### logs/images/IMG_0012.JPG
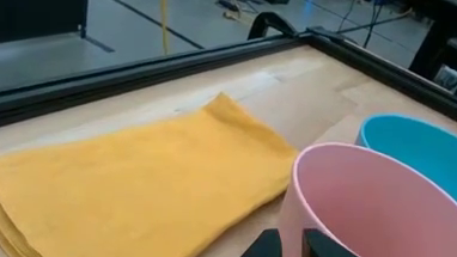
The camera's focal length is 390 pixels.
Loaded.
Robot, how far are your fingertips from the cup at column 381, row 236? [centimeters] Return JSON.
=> {"estimate_cm": 9.4}
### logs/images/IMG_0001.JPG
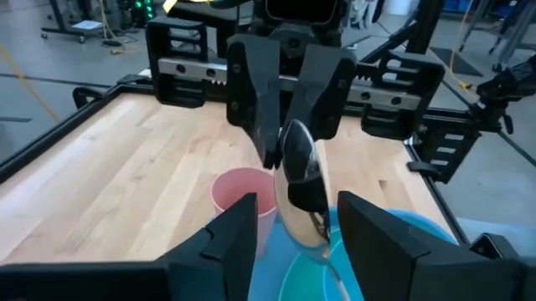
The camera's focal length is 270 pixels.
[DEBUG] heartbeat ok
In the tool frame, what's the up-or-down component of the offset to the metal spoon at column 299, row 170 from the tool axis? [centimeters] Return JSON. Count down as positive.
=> {"down_cm": -1.6}
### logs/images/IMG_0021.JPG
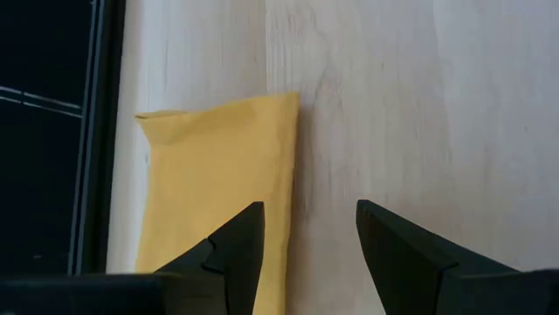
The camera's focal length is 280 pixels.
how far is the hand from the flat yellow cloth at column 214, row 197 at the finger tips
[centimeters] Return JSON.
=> {"estimate_cm": 6.9}
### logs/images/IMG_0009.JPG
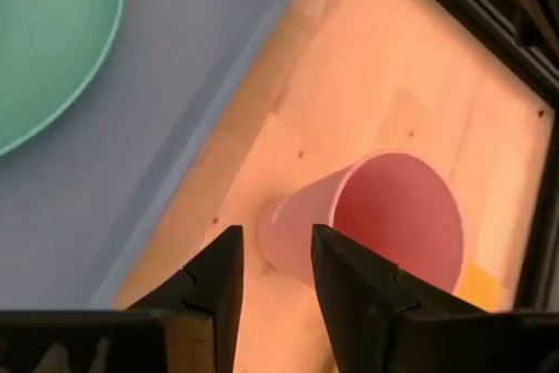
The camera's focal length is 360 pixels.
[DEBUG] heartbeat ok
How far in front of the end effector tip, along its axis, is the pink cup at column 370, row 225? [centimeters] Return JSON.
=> {"estimate_cm": 9.4}
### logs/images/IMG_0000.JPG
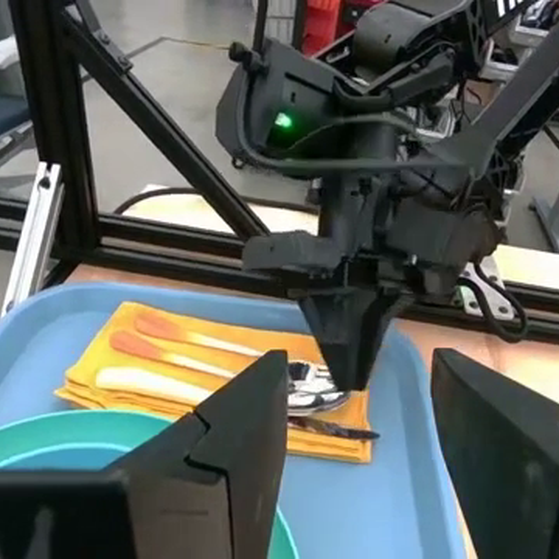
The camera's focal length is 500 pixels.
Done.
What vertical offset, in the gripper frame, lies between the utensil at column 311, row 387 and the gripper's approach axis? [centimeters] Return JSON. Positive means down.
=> {"down_cm": 16.3}
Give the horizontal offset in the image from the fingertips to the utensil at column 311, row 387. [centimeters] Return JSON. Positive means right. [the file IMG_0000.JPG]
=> {"right_cm": -1.0}
